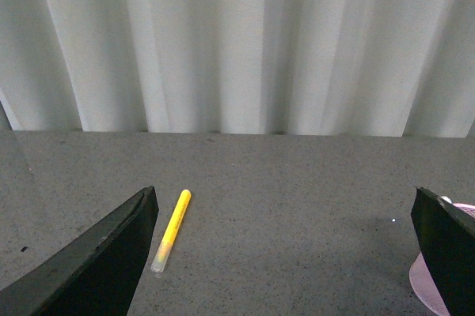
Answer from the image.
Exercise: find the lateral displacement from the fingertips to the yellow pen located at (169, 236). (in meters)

Probably 0.116 meters to the left.

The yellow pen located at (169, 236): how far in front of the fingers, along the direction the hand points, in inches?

That'd be 8.2 inches.

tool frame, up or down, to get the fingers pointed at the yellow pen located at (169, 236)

Shift down.

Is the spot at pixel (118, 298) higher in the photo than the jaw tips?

No.

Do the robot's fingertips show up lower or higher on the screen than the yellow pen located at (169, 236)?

In the image, the robot's fingertips appear higher than the yellow pen located at (169, 236).

